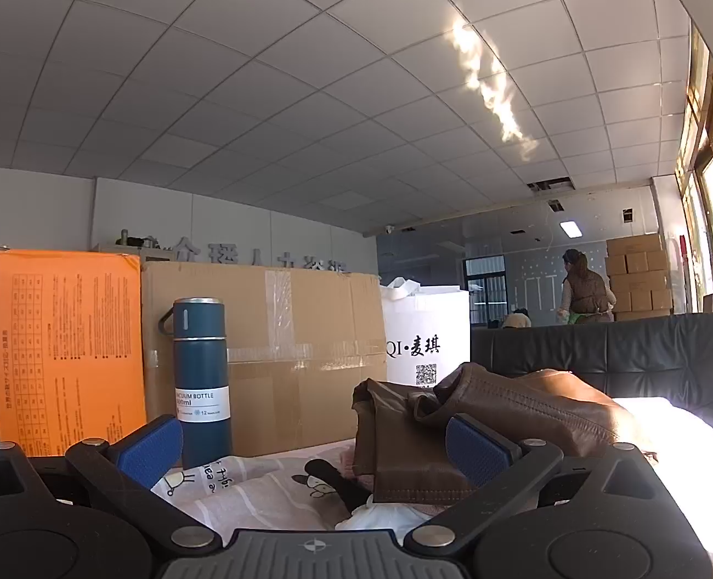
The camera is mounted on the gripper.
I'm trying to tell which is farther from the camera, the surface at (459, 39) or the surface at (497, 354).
Probably the surface at (459, 39).
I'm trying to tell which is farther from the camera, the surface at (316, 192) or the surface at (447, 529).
Probably the surface at (316, 192).
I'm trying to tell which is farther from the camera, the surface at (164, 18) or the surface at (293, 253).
Probably the surface at (293, 253).
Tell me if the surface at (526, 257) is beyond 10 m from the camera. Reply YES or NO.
NO.
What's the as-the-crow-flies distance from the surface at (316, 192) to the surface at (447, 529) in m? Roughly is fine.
About 4.8 m apart.
